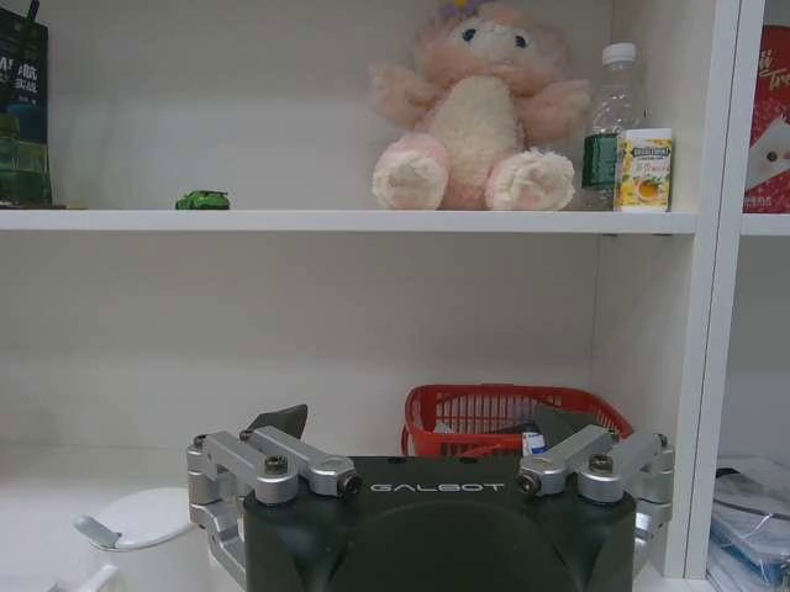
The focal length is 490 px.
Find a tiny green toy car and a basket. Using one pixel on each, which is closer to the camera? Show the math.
Tiny green toy car: pixel (195, 200), depth ≈ 50.0 cm
Basket: pixel (464, 410), depth ≈ 68.9 cm
Compare the depths: 50.0 < 68.9
Answer: tiny green toy car
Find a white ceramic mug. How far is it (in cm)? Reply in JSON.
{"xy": [146, 545], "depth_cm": 36.5}
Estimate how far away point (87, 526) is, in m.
0.348
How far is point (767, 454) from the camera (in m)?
0.688
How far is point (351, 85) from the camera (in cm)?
65.0
